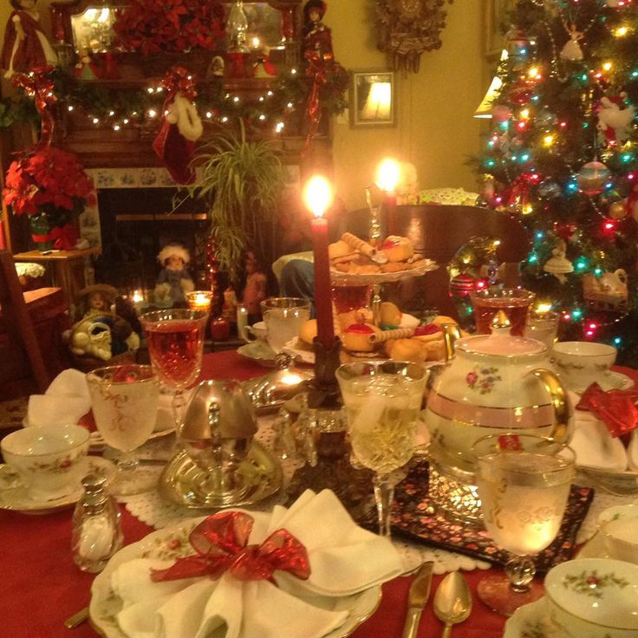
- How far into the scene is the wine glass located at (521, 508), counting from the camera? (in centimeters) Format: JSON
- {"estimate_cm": 93.1}
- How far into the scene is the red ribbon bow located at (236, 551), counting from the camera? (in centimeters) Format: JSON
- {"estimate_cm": 94.9}
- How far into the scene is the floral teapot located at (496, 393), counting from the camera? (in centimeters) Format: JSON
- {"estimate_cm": 107.1}
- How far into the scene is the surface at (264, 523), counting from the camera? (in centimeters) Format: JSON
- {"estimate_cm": 101.6}
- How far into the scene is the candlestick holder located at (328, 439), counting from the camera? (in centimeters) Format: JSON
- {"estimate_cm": 112.0}
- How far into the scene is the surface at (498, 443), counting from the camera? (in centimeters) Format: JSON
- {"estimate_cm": 101.5}
